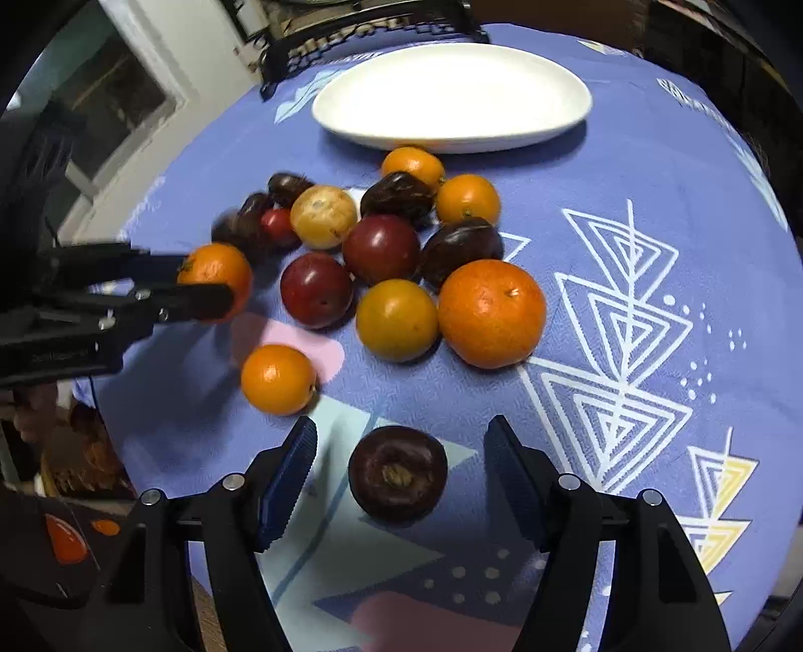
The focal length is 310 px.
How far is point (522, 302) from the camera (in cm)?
11.1
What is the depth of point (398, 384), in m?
0.145
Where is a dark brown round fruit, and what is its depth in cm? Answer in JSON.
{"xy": [397, 465], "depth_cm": 11.2}
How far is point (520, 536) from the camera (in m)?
0.106
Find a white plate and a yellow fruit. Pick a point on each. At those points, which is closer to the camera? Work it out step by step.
White plate: pixel (447, 98), depth: about 22.5 cm
Yellow fruit: pixel (397, 315), depth: about 12.6 cm
Comparison: 12.6 < 22.5
Answer: yellow fruit
